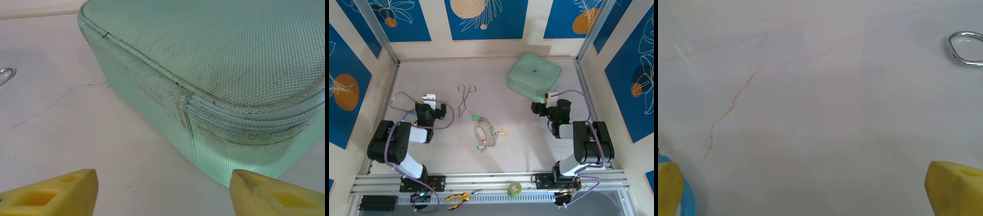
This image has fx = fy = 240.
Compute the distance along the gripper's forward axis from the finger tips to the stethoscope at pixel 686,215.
1.1 inches
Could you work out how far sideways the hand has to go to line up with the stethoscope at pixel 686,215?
Left: 2.8 inches
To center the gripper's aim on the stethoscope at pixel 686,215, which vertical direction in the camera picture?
Down
